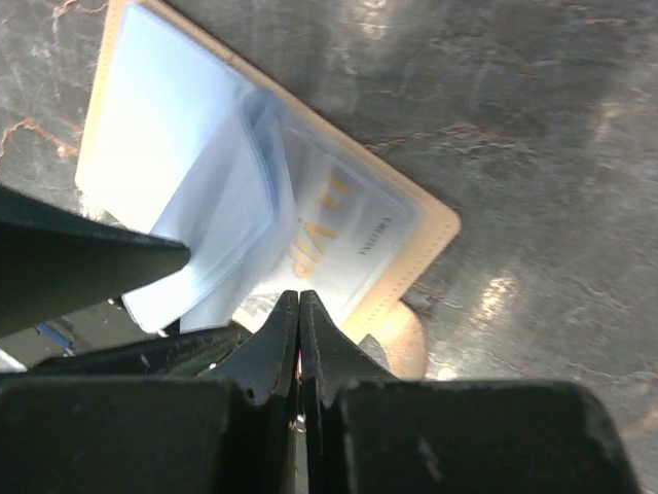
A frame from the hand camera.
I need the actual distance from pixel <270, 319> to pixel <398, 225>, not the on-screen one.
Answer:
6.6 centimetres.
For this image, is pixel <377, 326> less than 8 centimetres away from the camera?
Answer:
No.
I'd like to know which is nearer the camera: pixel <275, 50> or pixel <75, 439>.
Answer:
Pixel <75, 439>.
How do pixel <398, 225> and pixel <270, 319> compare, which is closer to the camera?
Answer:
Pixel <270, 319>.
